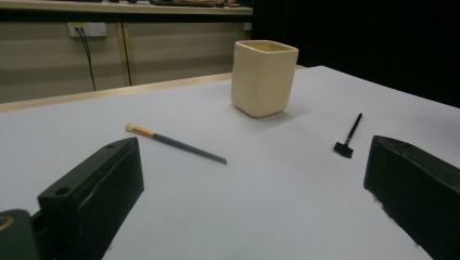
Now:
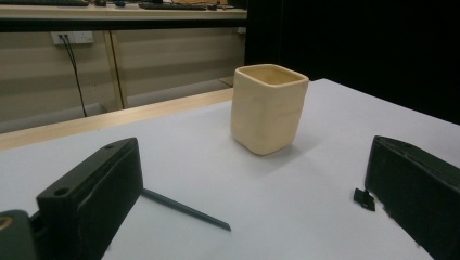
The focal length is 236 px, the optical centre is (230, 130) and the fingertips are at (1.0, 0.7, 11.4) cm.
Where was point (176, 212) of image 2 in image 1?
[181, 150]
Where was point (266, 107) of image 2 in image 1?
[261, 72]
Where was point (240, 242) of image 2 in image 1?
[234, 173]
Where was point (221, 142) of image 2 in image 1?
[223, 107]
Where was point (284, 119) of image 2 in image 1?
[277, 83]
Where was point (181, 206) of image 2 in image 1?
[183, 145]
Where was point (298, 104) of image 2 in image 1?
[290, 70]
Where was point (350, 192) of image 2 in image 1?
[332, 145]
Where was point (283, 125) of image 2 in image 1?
[276, 88]
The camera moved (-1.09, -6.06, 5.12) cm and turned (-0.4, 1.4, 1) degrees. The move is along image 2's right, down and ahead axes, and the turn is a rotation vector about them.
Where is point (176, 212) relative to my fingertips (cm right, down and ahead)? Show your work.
In image 1: (181, 150)
Lens distortion: small
Corrected for the turn = (181, 150) rotated by (0.4, -1.4, -1) degrees = (175, 149)
Parallax in y = 149 - 212 = -63 px
Pixels from centre = 149 - 130 = 19 px
Depth = (focal length × move down - pixels from centre × move ahead) / parallax = (236 × (-6.06) - 19 × 5.12) / (-63) = (-1430.16 - 97.28) / (-63) = -1527.44 / (-63) = 24.2 cm
Right of the camera = (x - centre x) × depth / focal length = (176 - 230) × 24.2 / 236 = -5.5 cm
Down from the camera = (y - centre y) × depth / focal length = (212 - 130) × 24.2 / 236 = 8.4 cm
From the fingertips = (right, down, depth) - fingertips = (-5.5, 8.4, 24.2) - (1.0, 0.7, 11.4) = (-6.5, 7.7, 12.8) cm
Between the fingers? no
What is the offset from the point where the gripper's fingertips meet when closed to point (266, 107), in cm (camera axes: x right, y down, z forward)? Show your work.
In image 1: (261, 72)
Lens distortion: small
Corrected for the turn = (261, 72) rotated by (0.4, -1.4, -1) degrees = (254, 70)
Parallax in y = 70 - 107 = -37 px
Pixels from centre = 70 - 130 = -60 px
Depth = (focal length × move down - pixels from centre × move ahead) / parallax = (236 × (-6.06) - (-60) × 5.12) / (-37) = (-1430.16 - (-307.2)) / (-37) = -1122.96 / (-37) = 30.4 cm
Right of the camera = (x - centre x) × depth / focal length = (266 - 230) × 30.4 / 236 = 4.6 cm
Down from the camera = (y - centre y) × depth / focal length = (107 - 130) × 30.4 / 236 = -3.0 cm
From the fingertips = (right, down, depth) - fingertips = (4.6, -3.0, 30.4) - (1.0, 0.7, 11.4) = (3.6, -3.7, 19.0) cm
Between the fingers? no
